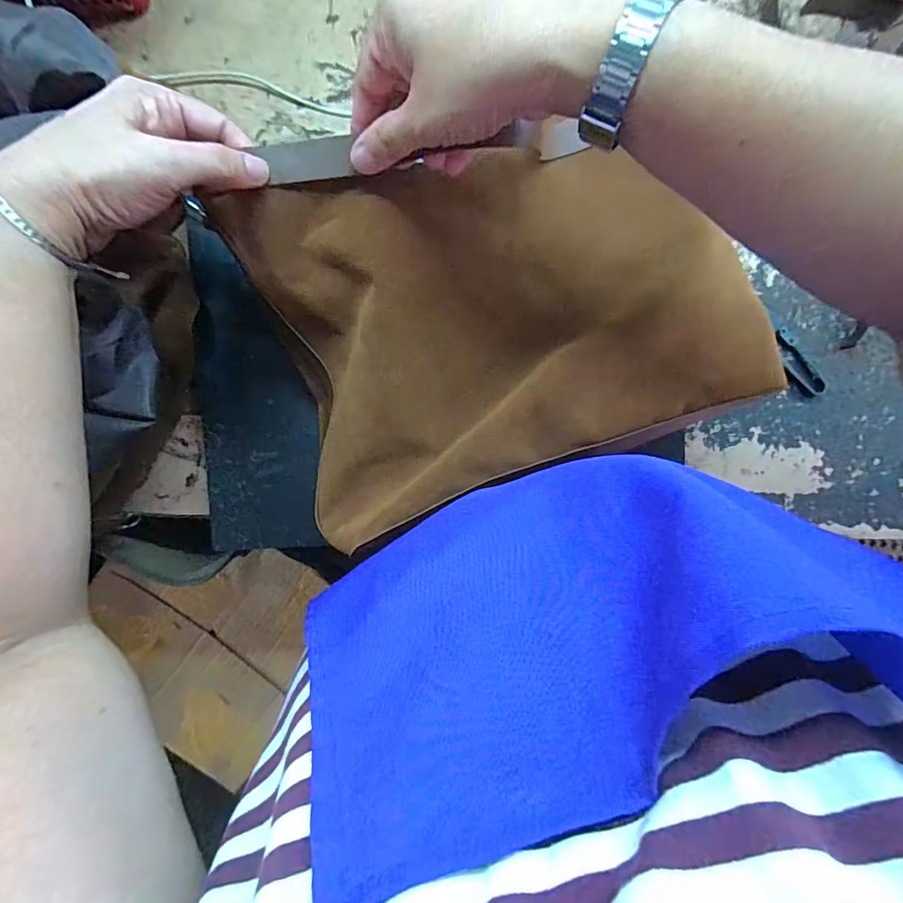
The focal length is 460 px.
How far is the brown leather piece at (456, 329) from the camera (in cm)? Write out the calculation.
Edges: (315, 500), (776, 332)
Real size ≈ 32.1 cm
Size in pixels = √((776 − 315)² + (500 − 332)²) = 491 px
Distance from the camera = focal length × real size / size in pixels = 460 × 32.1 / 491 = 30.1 cm
